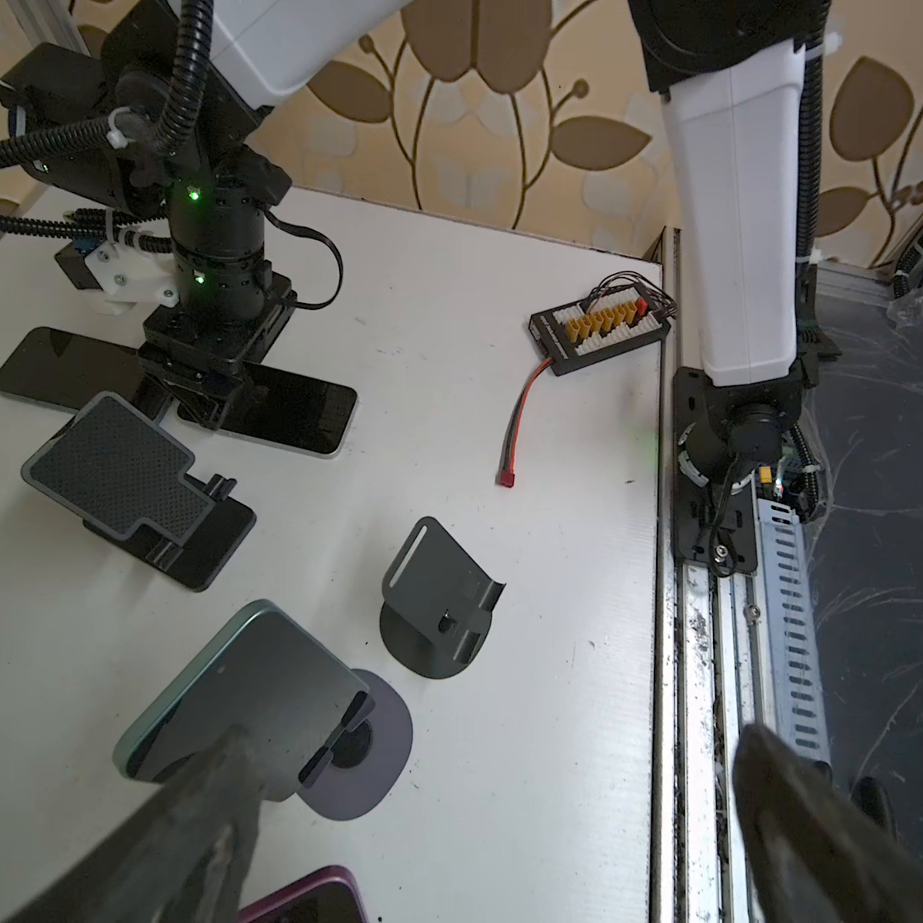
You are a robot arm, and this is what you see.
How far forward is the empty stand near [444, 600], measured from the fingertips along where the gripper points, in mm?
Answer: Still 199 mm.
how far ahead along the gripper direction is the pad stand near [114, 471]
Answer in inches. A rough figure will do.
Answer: 9 in from the fingertips.
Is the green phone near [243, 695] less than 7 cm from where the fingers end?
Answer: no
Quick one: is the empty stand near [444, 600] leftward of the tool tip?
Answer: yes
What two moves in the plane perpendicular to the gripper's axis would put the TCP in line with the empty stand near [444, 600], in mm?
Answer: It's 37 mm to the left and 142 mm down in the gripper's frame.
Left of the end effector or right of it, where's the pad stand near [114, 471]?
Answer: The pad stand near [114, 471]? left.
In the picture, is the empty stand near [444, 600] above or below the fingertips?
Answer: In the picture, the empty stand near [444, 600] is above the fingertips.
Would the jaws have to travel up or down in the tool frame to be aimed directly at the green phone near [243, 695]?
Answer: It's down in the gripper's frame.
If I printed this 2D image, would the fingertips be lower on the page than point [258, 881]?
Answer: No.
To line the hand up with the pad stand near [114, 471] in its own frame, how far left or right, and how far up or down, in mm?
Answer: To line the gripper up with the pad stand near [114, 471] in its own frame, it should move 245 mm to the left and 67 mm down.
